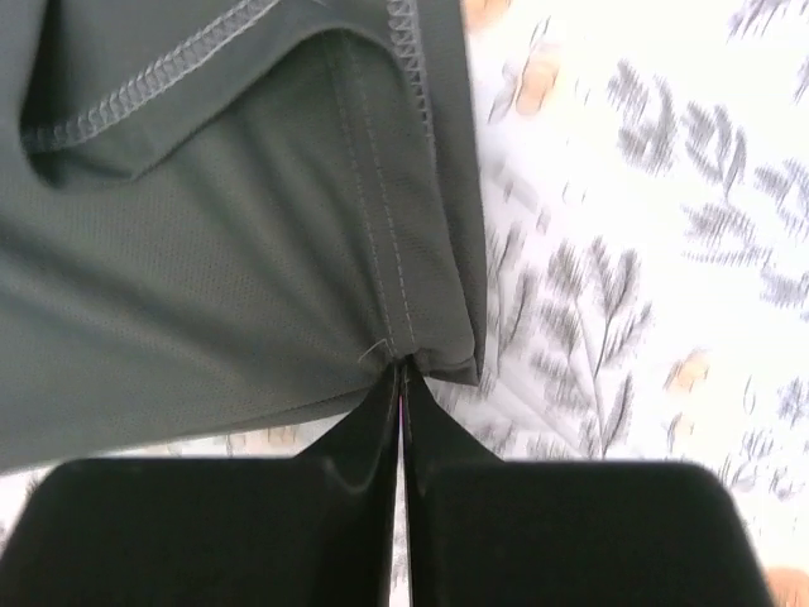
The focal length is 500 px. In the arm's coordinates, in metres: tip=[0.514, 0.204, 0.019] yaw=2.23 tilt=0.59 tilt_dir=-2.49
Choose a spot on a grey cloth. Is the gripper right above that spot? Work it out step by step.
Grey cloth: at (243, 215)
Spot straight below the gripper: (400, 370)
Gap right in the picture ≈ -0.043 m
Gap up in the picture ≈ 0.047 m
Picture right, in the arm's axes = (cos(yaw), sin(yaw)) = (cos(2.23), sin(2.23)) = (-0.612, 0.790)
Picture up, in the arm's axes = (-sin(yaw), cos(yaw)) = (-0.790, -0.612)
Move = gap right × picture right + gap up × picture up = -0.043 × (-0.612, 0.790) + 0.047 × (-0.790, -0.612) = (-0.011, -0.063) m
Target = tip + move = (0.514, 0.204) + (-0.011, -0.063) = (0.503, 0.141) m
Distance to move = √((-0.011)² + (-0.063)²) = 0.064 m
Lined up (within 0.02 m)? 0.064 ≥ 0.02, so no
